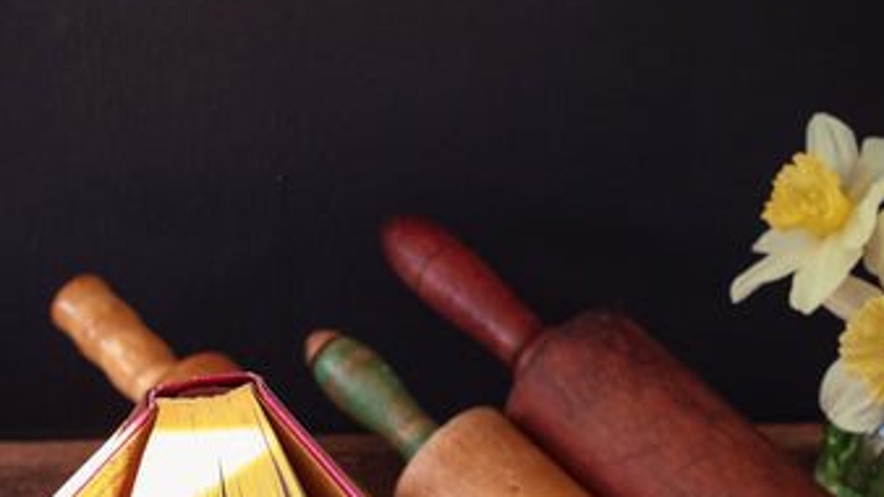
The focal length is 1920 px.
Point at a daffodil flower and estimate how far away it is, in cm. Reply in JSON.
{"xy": [822, 213], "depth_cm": 79.5}
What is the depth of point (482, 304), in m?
0.92
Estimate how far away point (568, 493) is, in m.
0.86
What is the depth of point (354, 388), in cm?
92.3
